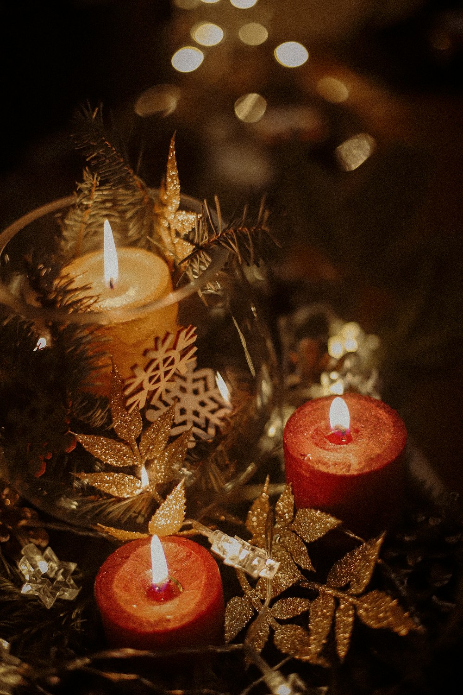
| width of the gold foliage decoration seen at (x=311, y=594) in scene | 7.6 cm |
| the red pillar candle seen at (x=347, y=461) measured width | 6.1 cm |
| estimated depth of the red pillar candle seen at (x=347, y=461) | 48.9 cm |
